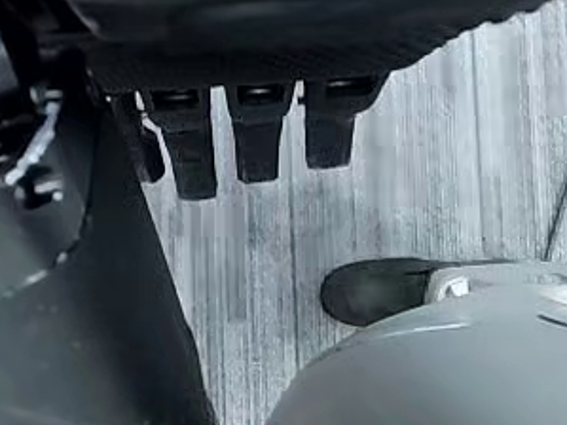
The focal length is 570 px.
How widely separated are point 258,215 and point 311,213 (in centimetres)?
5.6

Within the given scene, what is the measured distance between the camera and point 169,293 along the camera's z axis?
0.086 meters

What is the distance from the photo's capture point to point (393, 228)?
606mm

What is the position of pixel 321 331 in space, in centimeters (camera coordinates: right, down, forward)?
(3.7, 12.2, 60.5)

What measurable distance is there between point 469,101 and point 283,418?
54.3 centimetres

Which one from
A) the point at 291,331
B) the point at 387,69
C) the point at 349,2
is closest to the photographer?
the point at 349,2

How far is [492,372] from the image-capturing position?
0.352 ft

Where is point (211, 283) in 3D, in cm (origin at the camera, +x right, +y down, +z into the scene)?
(-8.0, 7.8, 62.5)

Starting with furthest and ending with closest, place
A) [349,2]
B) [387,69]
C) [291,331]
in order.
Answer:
[291,331] > [387,69] > [349,2]

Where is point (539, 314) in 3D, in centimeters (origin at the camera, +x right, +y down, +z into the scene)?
(4.7, 1.9, 11.7)

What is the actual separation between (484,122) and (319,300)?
237 mm

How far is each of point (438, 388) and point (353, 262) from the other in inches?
19.76

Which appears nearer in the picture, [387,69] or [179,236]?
[387,69]

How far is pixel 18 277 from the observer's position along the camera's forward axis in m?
0.061

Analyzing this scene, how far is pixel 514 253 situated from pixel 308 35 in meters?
0.569

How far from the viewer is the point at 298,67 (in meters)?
0.083

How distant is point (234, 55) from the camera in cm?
7.9

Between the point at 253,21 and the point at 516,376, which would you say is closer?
the point at 253,21

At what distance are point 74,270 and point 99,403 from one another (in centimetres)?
2.1

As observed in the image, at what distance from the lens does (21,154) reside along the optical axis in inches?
2.33

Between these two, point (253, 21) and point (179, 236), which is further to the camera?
point (179, 236)

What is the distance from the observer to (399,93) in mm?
620

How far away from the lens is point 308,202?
0.620 m
